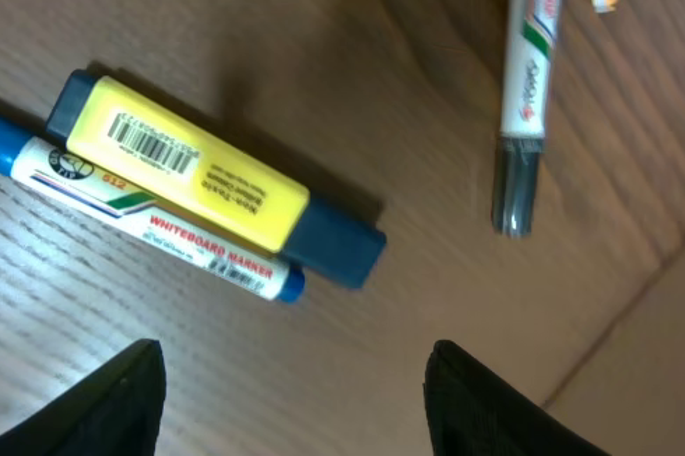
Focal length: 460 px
Tell me: left or right, which way does the blue-capped whiteboard marker @ (190,239) have to move in this photo to be in line with the gripper?
Answer:
right
Is the Euclidean distance from the gripper fingertips to the yellow block @ (190,174) at most 1.5 inches? (Y/N)
Answer:
N
